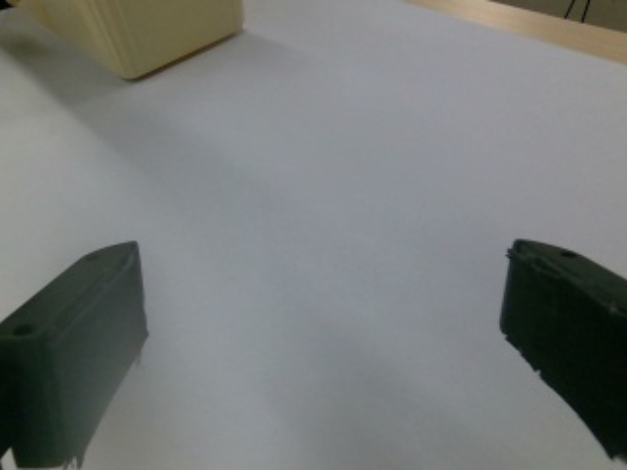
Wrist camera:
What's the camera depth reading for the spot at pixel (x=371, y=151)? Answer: 27.6 cm
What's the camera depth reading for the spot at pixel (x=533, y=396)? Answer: 17.2 cm
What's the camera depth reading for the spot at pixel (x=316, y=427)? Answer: 16.7 cm
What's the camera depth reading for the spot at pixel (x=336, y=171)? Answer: 26.6 cm
